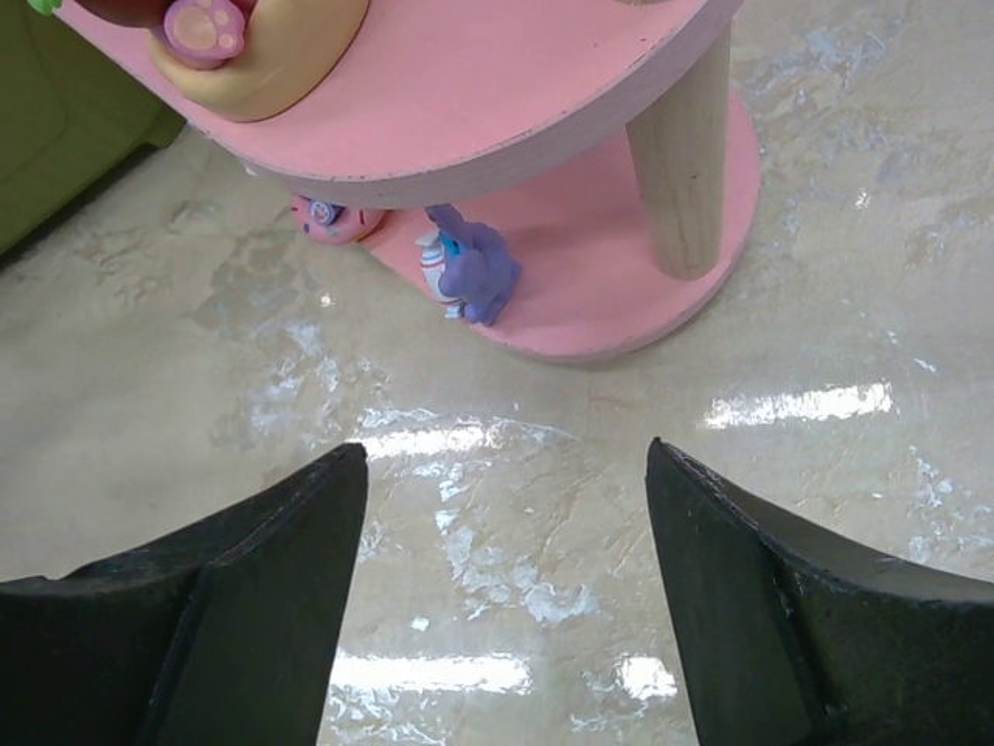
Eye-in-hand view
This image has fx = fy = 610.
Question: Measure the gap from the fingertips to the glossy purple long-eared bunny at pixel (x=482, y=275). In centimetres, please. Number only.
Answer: 10.5

